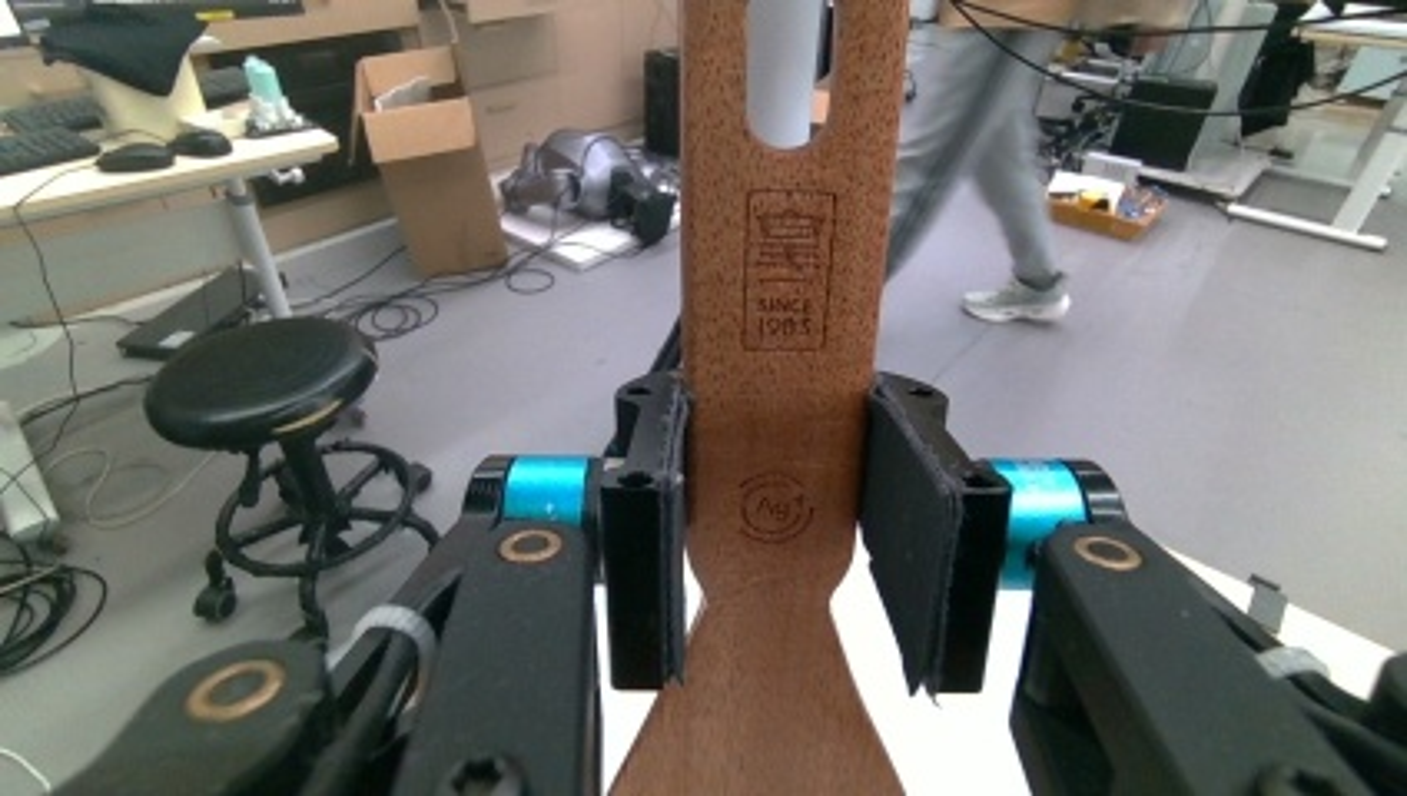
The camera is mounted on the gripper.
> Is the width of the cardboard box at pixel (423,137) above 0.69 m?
No
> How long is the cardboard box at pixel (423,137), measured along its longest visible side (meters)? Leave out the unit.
0.67
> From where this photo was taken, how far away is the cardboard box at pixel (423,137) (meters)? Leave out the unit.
1.88
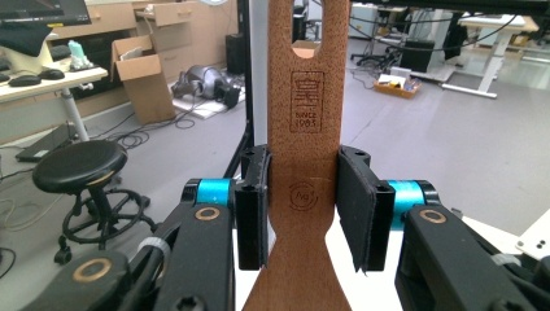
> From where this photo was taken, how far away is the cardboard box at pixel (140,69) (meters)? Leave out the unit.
1.89
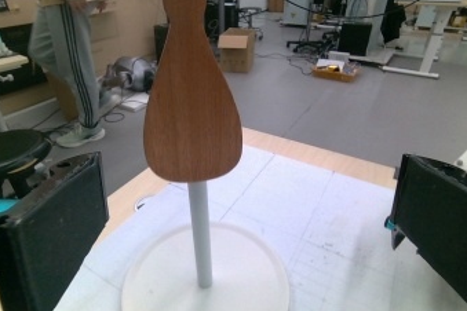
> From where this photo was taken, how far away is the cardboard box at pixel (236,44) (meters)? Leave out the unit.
2.88
